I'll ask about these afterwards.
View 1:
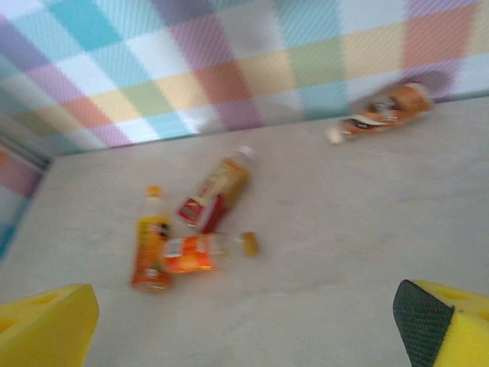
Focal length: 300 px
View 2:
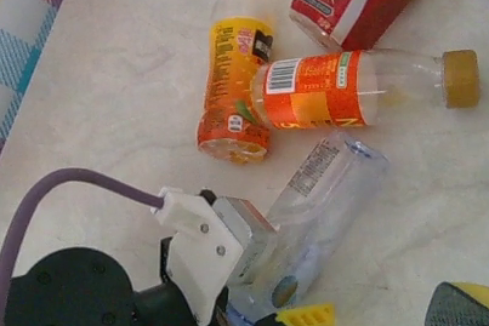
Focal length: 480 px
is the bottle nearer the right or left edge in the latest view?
right
